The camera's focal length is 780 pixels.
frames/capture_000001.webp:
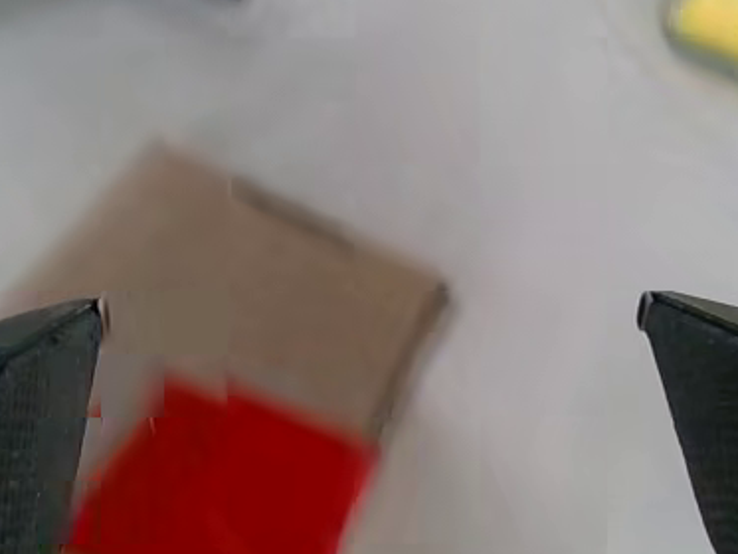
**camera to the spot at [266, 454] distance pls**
6.0in.

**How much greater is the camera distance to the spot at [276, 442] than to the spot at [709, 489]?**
2.6in.

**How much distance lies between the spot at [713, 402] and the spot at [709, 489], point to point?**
0.4in.

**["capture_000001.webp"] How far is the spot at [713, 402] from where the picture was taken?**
3.4in.

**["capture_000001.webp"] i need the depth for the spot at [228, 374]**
6.5in.

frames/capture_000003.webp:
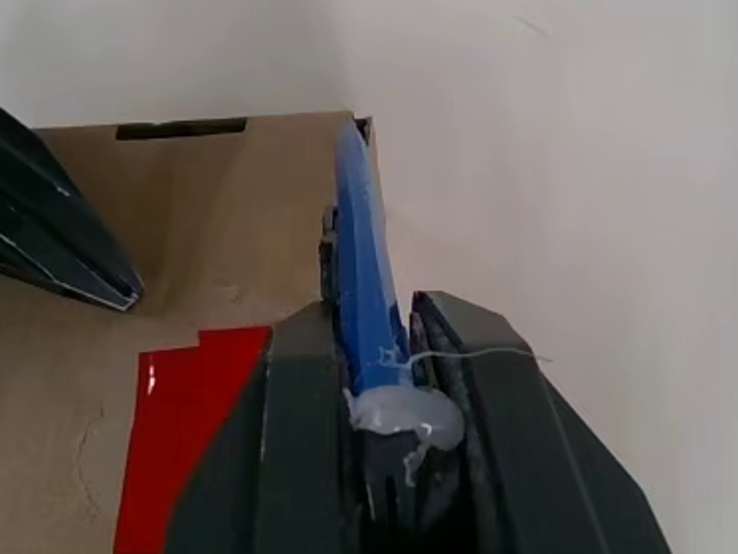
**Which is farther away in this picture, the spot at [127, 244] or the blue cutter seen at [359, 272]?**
The spot at [127, 244].

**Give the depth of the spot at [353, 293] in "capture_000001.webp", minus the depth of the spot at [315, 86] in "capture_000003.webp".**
-3.1in.

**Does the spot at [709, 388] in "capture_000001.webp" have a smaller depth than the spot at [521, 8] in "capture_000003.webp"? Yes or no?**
Yes.

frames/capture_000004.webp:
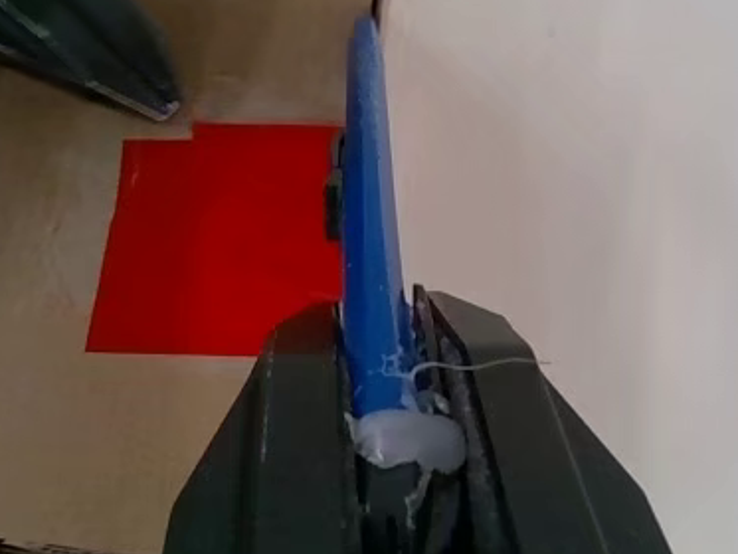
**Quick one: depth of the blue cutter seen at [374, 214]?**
3.8in.

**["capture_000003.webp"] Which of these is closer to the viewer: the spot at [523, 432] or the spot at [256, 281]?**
The spot at [523, 432].

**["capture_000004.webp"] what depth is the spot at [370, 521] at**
2.6in.

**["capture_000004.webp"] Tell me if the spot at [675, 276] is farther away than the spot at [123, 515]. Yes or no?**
Yes.

